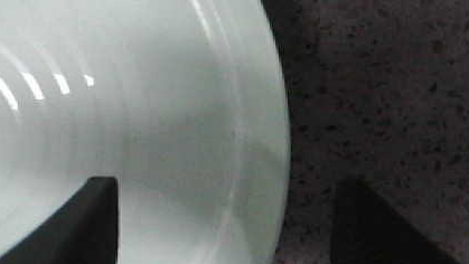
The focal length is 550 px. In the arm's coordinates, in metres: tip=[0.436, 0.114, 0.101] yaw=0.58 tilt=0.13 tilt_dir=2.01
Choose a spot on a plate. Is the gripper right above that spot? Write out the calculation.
Plate: at (72, 31)
Going straight down, the gripper lands at: (226, 167)
Gap right in the picture ≈ -0.040 m
Gap up in the picture ≈ 0.035 m
Picture right, in the arm's axes = (cos(yaw), sin(yaw)) = (cos(0.58), sin(0.58)) = (0.836, 0.548)
Picture up, in the arm's axes = (-sin(yaw), cos(yaw)) = (-0.548, 0.836)
Move = gap right × picture right + gap up × picture up = -0.040 × (0.836, 0.548) + 0.035 × (-0.548, 0.836) = (-0.053, 0.007) m
Target = tip + move = (0.436, 0.114) + (-0.053, 0.007) = (0.383, 0.121) m
Distance to move = √((-0.053)² + 0.007²) = 0.053 m
Lined up (within 0.02 m)? 0.053 ≥ 0.02, so no
